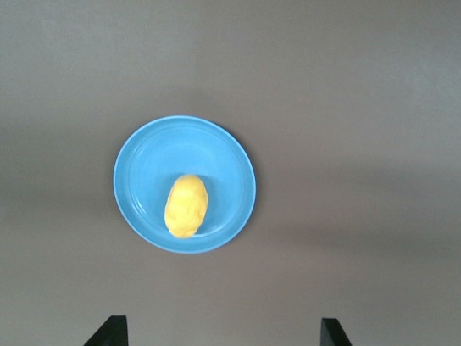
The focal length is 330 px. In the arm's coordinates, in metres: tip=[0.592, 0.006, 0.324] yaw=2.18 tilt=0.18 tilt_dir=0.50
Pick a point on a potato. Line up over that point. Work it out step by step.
Potato: at (189, 198)
Where the gripper would land: (243, 181)
Gap right in the picture ≈ -0.069 m
Gap up in the picture ≈ -0.014 m
Picture right, in the arm's axes = (cos(yaw), sin(yaw)) = (cos(2.18), sin(2.18)) = (-0.572, 0.820)
Picture up, in the arm's axes = (-sin(yaw), cos(yaw)) = (-0.820, -0.572)
Move = gap right · picture right + gap up · picture up = -0.069 · (-0.572, 0.820) + (-0.014) · (-0.820, -0.572) = (0.051, -0.049) m
Goal = tip + move = (0.592, 0.006) + (0.051, -0.049) = (0.643, -0.043) m
Length of the move = √(0.051² + (-0.049)²) = 0.071 m
Already lined up (within 0.02 m)? 0.071 ≥ 0.02, so no
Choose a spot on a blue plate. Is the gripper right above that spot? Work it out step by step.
Blue plate: at (172, 147)
Where the gripper would land: (243, 181)
Gap right in the picture ≈ -0.098 m
Gap up in the picture ≈ 0.046 m
Picture right, in the arm's axes = (cos(yaw), sin(yaw)) = (cos(2.18), sin(2.18)) = (-0.572, 0.820)
Picture up, in the arm's axes = (-sin(yaw), cos(yaw)) = (-0.820, -0.572)
Move = gap right · picture right + gap up · picture up = -0.098 · (-0.572, 0.820) + 0.046 · (-0.820, -0.572) = (0.018, -0.107) m
Goal = tip + move = (0.592, 0.006) + (0.018, -0.107) = (0.610, -0.101) m
Length of the move = √(0.018² + (-0.107)²) = 0.109 m
Lined up (within 0.02 m)? 0.109 ≥ 0.02, so no
